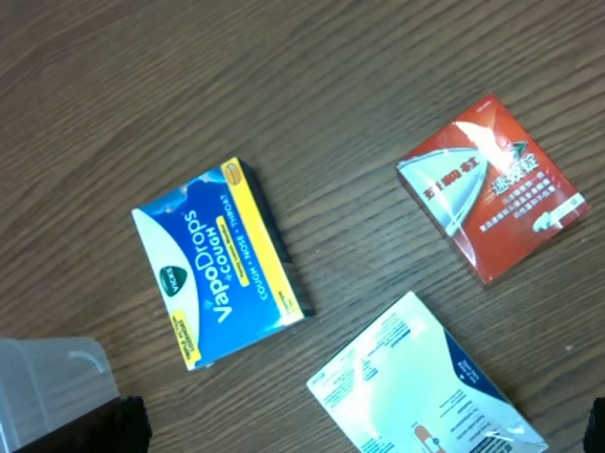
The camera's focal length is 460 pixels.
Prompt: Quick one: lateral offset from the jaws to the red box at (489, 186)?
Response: right: 71 mm

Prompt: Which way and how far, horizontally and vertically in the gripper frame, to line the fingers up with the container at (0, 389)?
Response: left: 180 mm, then down: 85 mm

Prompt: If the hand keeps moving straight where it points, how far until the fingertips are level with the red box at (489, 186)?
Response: ~180 mm

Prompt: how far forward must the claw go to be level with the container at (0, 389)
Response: ~106 mm

